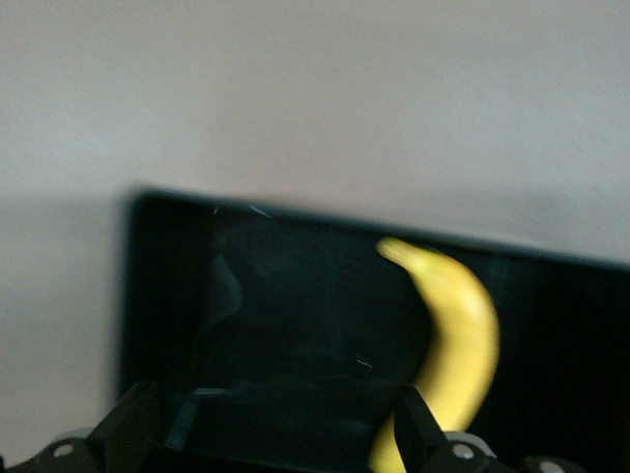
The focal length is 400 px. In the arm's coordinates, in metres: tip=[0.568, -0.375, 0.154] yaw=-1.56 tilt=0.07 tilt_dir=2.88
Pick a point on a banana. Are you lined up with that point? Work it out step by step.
Banana: at (456, 376)
Where the gripper would land: (292, 301)
Error right in the image ≈ 0.119 m
Error up in the image ≈ -0.046 m
Image right, in the arm's axes = (cos(yaw), sin(yaw)) = (cos(-1.56), sin(-1.56)) = (0.011, -1.000)
Image up, in the arm's axes = (-sin(yaw), cos(yaw)) = (1.000, 0.011)
Move = error right * image right + error up * image up = 0.119 * (0.011, -1.000) + (-0.046) * (1.000, 0.011) = (-0.045, -0.120) m
New position = tip + move = (0.568, -0.375) + (-0.045, -0.120) = (0.523, -0.495) m
Length of the move = sqrt((-0.045)^2 + (-0.120)^2) = 0.128 m
Lined up (within 0.02 m)? 0.128 >= 0.02, so no
